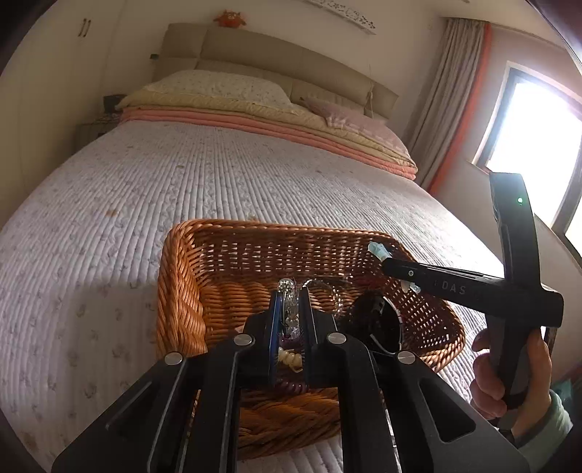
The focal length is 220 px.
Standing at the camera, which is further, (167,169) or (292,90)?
(292,90)

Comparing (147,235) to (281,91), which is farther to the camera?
(281,91)

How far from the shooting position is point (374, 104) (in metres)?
1.513

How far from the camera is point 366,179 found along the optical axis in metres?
0.831

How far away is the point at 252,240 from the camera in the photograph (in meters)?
0.218

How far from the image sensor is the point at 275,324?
0.299 ft

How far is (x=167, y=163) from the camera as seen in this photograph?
41.2 centimetres

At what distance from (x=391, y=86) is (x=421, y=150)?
0.674 meters

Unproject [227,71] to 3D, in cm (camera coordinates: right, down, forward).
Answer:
(-40.3, -107.0, 108.0)

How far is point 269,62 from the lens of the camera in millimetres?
1132

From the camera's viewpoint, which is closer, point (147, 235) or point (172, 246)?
point (172, 246)

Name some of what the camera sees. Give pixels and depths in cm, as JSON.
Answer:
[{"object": "bed", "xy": [254, 181], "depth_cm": 45.9}, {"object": "wicker basket", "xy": [181, 291], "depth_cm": 14.3}]

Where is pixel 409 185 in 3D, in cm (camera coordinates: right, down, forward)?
(69.1, -32.0, 114.5)

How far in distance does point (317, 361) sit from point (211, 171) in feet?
1.499

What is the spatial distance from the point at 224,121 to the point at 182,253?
85.5 centimetres

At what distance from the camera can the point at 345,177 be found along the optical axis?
29.34 inches

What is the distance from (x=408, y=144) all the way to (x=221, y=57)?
6.175 ft

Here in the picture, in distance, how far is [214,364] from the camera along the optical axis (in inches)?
2.48
